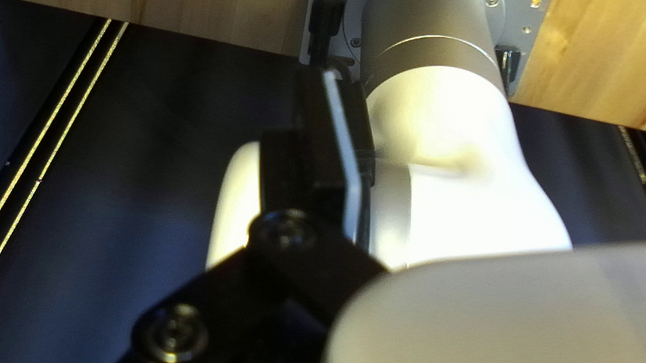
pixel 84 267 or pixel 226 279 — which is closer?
pixel 226 279

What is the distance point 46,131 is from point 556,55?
1.833 ft

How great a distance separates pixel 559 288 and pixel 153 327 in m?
0.047

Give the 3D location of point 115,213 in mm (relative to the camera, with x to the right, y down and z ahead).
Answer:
(-229, 35, 790)

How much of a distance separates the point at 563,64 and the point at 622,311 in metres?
0.588

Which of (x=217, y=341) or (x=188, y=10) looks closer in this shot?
(x=217, y=341)

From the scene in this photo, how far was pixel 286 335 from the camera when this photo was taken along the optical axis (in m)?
0.105

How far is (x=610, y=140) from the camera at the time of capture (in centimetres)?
116.9

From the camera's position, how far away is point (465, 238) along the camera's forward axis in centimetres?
35.3

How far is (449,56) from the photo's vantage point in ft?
1.460

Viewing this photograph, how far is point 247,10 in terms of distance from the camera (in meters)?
0.607

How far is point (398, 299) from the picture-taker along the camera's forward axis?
0.252 ft

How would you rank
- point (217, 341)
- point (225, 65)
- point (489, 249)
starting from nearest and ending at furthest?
point (217, 341) → point (489, 249) → point (225, 65)

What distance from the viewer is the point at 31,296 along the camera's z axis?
697 mm

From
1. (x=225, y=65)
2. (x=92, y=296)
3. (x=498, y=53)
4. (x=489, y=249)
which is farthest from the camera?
(x=225, y=65)

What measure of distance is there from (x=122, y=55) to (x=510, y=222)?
0.729 metres

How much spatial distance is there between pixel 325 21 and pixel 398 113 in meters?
0.187

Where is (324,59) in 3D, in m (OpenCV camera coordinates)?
(0.000, -0.104, 0.618)

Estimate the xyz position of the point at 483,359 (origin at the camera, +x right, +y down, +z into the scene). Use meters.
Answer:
(0.014, 0.016, 0.071)

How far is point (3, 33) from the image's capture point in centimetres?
67.1

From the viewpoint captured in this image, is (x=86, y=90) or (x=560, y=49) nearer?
(x=560, y=49)

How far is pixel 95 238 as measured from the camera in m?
0.763

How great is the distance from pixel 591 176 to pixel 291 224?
3.505ft
